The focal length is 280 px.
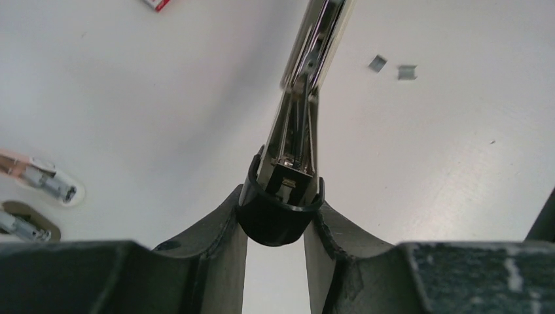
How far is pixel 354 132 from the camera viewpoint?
0.295 m

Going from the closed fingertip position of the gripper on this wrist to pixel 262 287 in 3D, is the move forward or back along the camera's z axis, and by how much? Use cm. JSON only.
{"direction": "back", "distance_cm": 9.7}

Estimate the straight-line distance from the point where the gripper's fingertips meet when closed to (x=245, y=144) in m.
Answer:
0.160

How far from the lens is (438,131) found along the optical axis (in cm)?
28.8

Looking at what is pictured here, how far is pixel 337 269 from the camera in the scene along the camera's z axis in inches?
1.27

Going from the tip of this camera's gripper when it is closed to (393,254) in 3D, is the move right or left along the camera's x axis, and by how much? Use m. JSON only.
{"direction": "right", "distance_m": 0.016}

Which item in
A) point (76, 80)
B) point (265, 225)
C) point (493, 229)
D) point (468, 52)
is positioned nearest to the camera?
point (265, 225)

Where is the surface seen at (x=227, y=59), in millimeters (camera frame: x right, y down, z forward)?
(-59, -112, 318)

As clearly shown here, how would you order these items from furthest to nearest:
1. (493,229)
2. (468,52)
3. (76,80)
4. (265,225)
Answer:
(76,80) → (468,52) → (493,229) → (265,225)

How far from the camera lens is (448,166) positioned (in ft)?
0.927

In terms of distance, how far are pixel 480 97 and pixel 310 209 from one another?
0.287 m

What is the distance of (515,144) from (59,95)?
50.0 centimetres

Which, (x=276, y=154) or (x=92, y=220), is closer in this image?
(x=276, y=154)

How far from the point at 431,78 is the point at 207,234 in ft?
0.986

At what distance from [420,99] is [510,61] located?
0.336 ft

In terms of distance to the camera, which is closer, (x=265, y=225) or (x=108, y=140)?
(x=265, y=225)

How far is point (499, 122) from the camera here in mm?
285

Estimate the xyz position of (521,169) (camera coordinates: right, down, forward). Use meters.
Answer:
(0.240, 0.010, 0.277)

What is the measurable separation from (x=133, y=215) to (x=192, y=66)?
0.578 ft

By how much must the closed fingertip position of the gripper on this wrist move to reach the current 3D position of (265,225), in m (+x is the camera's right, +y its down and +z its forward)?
(-0.003, 0.004, -0.058)

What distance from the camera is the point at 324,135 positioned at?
0.973 feet

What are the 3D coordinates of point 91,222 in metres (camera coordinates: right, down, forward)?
(-0.204, 0.068, 0.303)

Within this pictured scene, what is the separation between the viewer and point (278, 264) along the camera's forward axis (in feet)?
0.141

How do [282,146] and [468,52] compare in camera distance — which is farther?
[468,52]

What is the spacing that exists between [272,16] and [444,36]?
18.9 centimetres

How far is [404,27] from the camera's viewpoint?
30.7 cm

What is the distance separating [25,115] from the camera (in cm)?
32.6
